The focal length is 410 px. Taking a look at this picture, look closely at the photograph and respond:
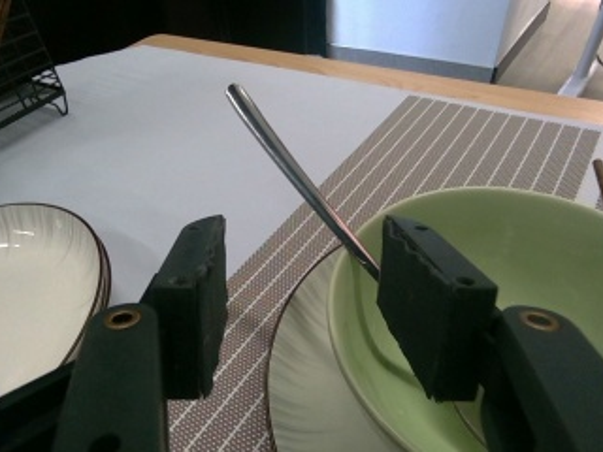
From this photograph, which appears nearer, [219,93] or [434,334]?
[434,334]

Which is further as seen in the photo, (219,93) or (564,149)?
(219,93)

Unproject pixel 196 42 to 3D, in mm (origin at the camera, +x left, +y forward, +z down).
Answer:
(162, 619, -285)

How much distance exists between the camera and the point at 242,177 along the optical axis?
32.4 centimetres

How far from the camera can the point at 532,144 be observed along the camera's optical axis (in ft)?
1.059

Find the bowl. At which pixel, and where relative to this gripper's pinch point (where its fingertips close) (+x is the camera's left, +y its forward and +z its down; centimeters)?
[558,272], offset (-10.7, 6.6, 1.1)

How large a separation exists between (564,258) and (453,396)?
0.125 m

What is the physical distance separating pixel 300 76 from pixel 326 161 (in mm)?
164

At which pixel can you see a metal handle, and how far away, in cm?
[294, 176], 15.8 cm

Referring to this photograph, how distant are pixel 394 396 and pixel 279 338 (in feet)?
0.177

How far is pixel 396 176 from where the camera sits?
308 millimetres

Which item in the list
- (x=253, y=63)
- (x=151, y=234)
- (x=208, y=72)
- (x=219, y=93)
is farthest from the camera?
(x=253, y=63)

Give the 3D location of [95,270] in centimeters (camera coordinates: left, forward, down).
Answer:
(11.8, 22.4, 2.5)

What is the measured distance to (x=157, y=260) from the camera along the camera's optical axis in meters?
0.265

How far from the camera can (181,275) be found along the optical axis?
7.6 centimetres

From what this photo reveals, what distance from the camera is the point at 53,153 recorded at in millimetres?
378

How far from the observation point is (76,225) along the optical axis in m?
0.242

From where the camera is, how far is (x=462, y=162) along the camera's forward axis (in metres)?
0.314

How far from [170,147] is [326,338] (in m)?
0.246
